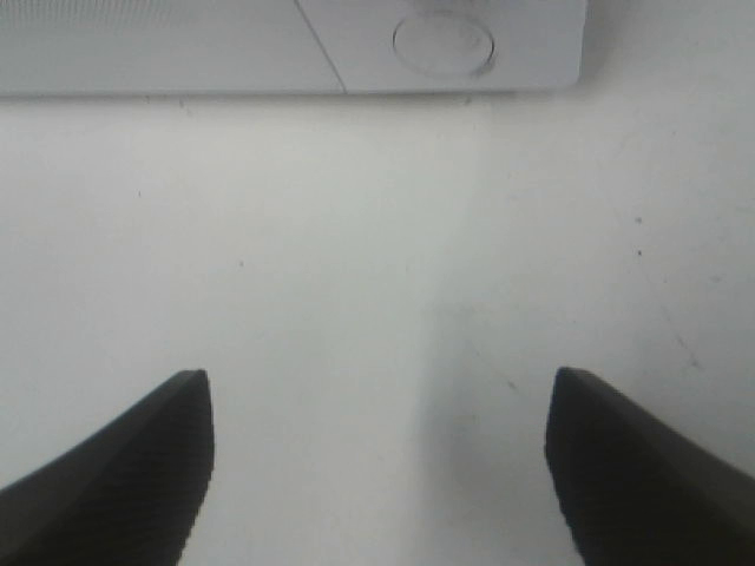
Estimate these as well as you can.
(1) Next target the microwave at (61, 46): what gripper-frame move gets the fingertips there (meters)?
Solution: left: 0.128, up: 0.067, forward: 0.164
